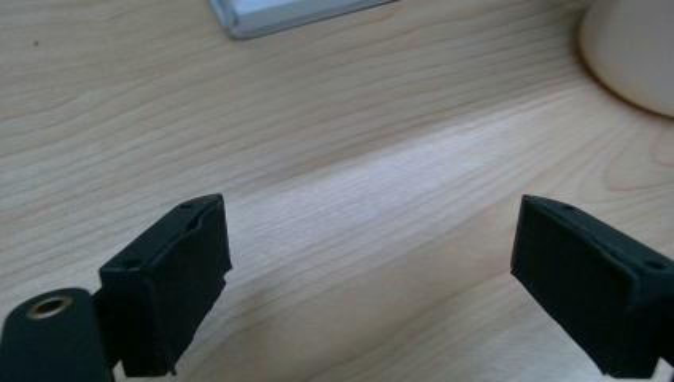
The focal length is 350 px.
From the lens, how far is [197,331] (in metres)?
0.11

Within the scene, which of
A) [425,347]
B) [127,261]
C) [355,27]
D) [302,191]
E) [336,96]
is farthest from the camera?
[355,27]

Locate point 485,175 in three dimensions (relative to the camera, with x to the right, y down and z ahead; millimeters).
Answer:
(61, -6, 141)

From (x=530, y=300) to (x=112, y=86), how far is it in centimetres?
19.0

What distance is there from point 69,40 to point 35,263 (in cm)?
11.3

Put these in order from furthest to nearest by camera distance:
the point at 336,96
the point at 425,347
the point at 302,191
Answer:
the point at 336,96
the point at 302,191
the point at 425,347

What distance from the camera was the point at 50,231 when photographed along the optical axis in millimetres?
120

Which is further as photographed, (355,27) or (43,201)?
(355,27)

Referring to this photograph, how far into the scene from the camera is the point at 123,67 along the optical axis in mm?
159

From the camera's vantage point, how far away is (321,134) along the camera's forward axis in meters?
0.15

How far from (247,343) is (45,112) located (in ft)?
0.42

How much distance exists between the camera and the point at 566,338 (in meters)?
0.11

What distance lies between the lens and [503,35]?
0.18 meters

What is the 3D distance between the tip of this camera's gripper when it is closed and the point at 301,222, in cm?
2.7

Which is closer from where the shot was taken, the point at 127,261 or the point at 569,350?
the point at 127,261

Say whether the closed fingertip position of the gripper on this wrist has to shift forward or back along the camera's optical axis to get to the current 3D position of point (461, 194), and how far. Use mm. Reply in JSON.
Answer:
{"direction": "forward", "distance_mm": 23}

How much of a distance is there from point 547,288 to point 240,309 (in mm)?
87

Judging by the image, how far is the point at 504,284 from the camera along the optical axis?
0.12m

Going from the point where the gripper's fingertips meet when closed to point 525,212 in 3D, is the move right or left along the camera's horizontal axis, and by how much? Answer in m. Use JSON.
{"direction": "right", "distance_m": 0.035}

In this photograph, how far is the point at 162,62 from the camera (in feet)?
0.53

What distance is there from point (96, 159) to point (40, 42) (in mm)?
80

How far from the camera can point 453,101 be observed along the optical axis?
16.0cm

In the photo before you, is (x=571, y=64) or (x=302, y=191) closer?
(x=302, y=191)

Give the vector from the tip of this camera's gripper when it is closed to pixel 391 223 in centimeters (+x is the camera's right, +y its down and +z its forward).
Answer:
(1.1, 0.5, 1.5)

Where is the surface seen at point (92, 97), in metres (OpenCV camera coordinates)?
(-0.106, -0.041, 0.149)

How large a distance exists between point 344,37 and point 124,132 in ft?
0.37

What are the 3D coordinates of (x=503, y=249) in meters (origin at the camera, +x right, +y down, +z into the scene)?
(0.061, 0.021, 0.127)
